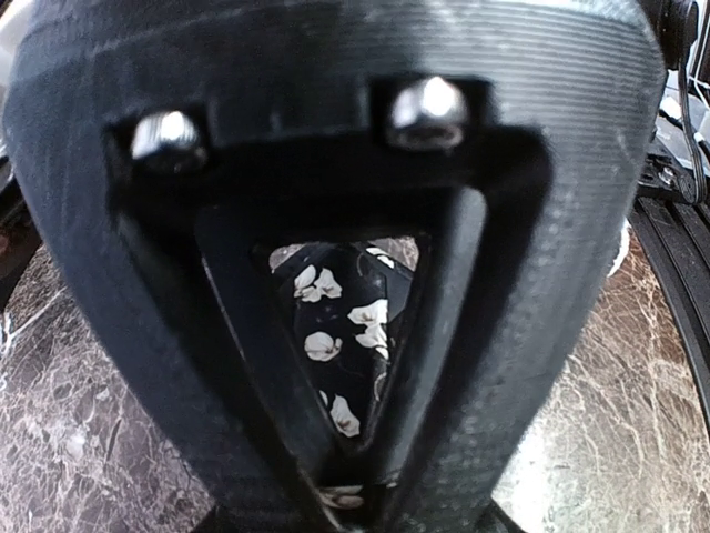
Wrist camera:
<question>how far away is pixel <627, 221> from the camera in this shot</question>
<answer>roughly 6.9 inches</answer>
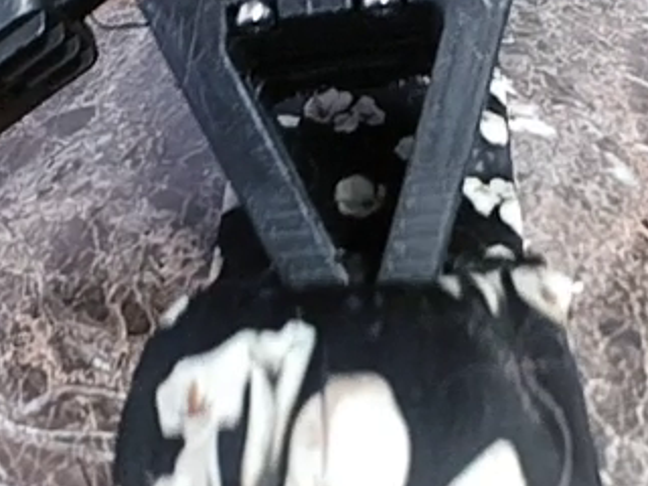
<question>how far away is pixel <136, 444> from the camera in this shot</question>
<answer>roughly 3.2 inches</answer>
